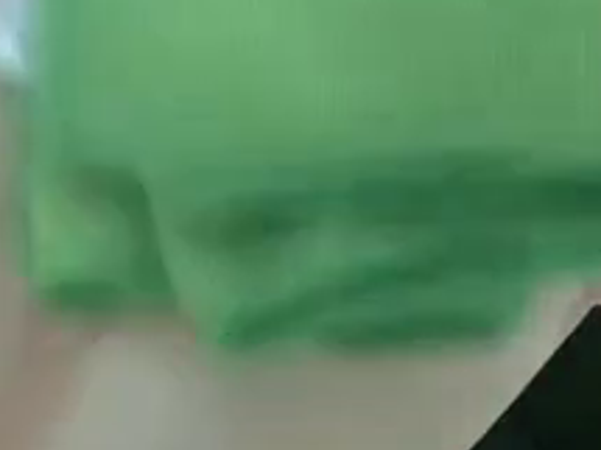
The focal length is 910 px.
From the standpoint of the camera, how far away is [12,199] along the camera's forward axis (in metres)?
0.170

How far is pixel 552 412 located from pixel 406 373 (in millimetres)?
111

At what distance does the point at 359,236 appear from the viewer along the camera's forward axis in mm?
170

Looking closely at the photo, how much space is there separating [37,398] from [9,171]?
0.038m

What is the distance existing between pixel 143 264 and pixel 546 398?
3.98 inches

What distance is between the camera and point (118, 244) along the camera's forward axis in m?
0.167

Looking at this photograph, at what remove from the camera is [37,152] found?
0.545ft

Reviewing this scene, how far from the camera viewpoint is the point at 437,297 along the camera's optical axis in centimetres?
17.9

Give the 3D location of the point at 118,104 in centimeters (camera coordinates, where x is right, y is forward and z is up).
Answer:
(-2.9, 16.2, 2.0)

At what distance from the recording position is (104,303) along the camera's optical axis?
0.171m

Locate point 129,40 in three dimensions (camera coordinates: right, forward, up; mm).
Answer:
(-28, 165, 32)

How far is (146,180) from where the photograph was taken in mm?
161

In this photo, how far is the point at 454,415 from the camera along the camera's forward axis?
18.3cm

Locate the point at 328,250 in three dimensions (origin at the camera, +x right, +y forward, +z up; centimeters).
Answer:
(0.6, 17.0, -0.5)

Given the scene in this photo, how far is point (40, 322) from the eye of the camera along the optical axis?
0.169 meters
